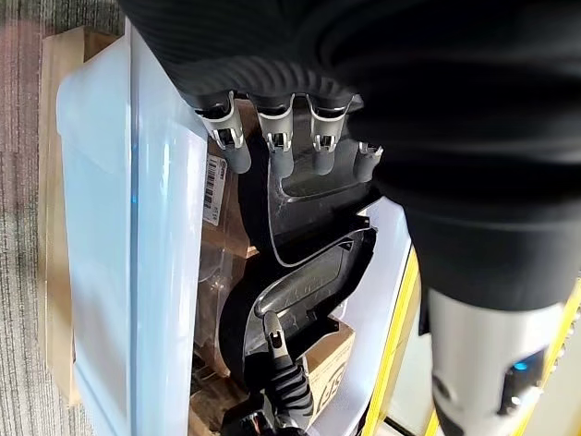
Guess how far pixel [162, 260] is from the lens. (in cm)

about 14.0 centimeters

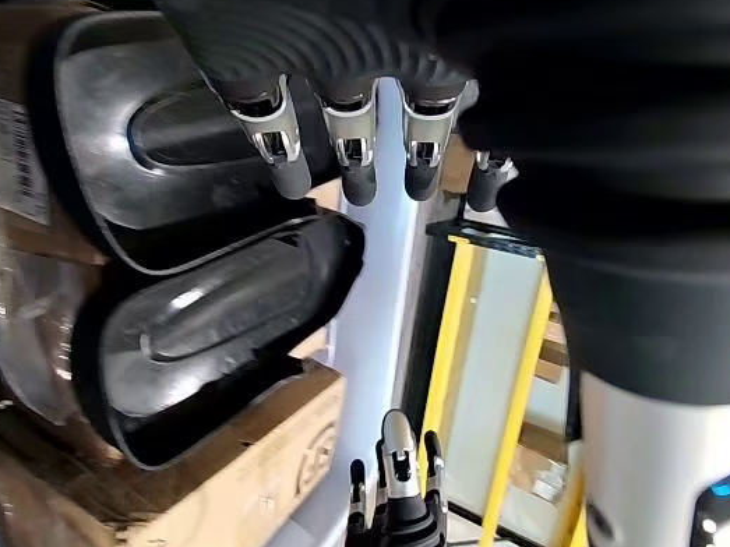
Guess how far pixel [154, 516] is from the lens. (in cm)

about 34.3 centimeters

